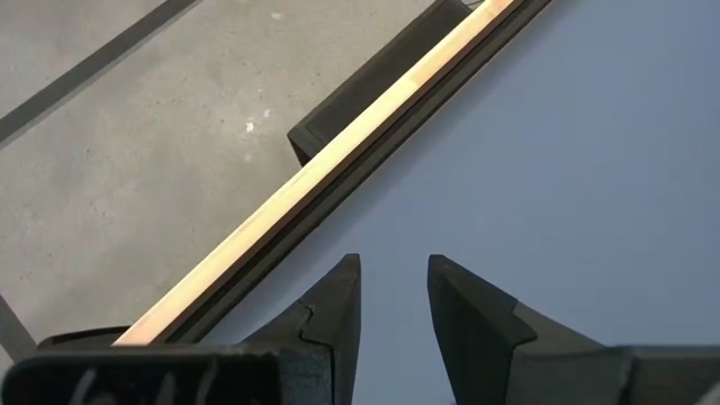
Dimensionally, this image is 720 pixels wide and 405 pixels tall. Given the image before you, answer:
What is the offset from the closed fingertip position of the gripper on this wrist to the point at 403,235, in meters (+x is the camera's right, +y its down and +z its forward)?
(0.021, 0.004, 0.174)

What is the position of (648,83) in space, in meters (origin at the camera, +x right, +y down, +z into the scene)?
(0.246, -0.106, 0.311)

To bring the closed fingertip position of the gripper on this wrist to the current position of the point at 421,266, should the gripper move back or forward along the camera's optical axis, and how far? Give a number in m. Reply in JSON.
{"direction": "forward", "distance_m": 0.169}

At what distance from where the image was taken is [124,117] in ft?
4.177

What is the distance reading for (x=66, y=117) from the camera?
127.8 centimetres

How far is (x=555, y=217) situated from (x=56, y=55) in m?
1.751

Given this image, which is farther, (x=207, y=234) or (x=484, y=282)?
(x=207, y=234)

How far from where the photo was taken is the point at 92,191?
1.214 meters

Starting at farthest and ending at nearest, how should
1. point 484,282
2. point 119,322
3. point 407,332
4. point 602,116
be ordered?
point 119,322, point 602,116, point 407,332, point 484,282

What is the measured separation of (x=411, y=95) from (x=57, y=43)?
5.453ft

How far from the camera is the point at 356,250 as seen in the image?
282 millimetres

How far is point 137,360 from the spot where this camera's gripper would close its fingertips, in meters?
0.082

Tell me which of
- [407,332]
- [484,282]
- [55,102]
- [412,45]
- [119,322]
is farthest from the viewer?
[55,102]

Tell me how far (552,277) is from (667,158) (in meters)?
0.143

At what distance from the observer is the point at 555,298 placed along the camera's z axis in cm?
27.2

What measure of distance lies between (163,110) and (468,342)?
144.8 cm

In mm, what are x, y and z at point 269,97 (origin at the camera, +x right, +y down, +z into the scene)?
(-328, -382, 1274)

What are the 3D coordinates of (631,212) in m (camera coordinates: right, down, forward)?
(0.213, 0.004, 0.286)

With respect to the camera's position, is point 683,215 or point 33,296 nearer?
point 683,215

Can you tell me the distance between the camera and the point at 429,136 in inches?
11.90

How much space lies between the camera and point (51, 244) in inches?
46.35

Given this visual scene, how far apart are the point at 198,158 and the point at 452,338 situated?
129.9cm

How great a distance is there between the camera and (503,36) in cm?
31.0

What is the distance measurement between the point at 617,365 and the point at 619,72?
364 millimetres

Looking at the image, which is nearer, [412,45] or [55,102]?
[412,45]

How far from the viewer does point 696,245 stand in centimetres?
27.9

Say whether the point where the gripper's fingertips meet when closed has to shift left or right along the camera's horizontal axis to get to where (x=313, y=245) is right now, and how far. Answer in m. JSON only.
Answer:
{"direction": "left", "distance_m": 0.049}
